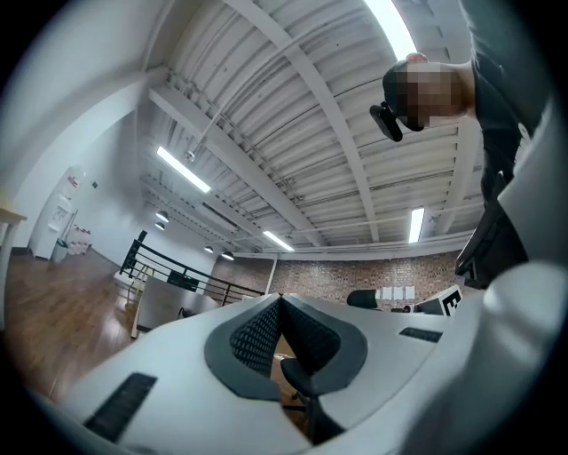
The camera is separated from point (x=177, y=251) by 16.8 ft.
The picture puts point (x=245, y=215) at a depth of 12.7 ft.
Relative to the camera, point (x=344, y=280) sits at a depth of 10.6 ft.
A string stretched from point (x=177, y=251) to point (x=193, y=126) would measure 18.9 ft.
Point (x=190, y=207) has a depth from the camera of 13.8 ft.
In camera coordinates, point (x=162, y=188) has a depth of 11.4 ft.
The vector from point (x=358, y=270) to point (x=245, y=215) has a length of 11.5 ft.
